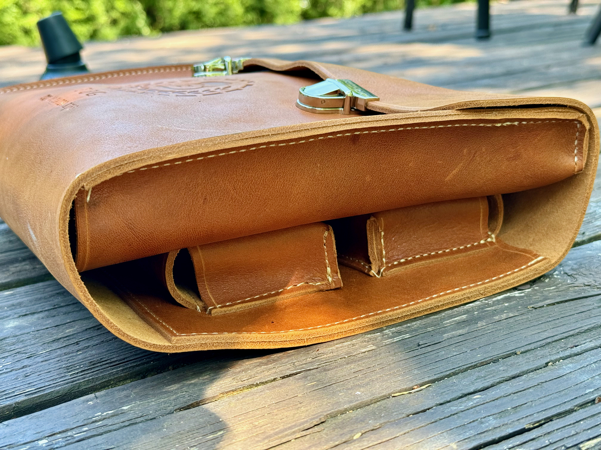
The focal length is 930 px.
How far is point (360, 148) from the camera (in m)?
0.450
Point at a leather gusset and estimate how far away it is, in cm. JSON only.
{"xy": [317, 181], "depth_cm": 44.8}
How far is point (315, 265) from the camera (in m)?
0.490
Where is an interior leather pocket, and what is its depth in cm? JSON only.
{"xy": [253, 269], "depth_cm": 47.4}
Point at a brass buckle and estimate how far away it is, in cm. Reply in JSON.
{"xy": [335, 98], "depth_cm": 49.2}
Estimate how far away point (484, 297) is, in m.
0.496
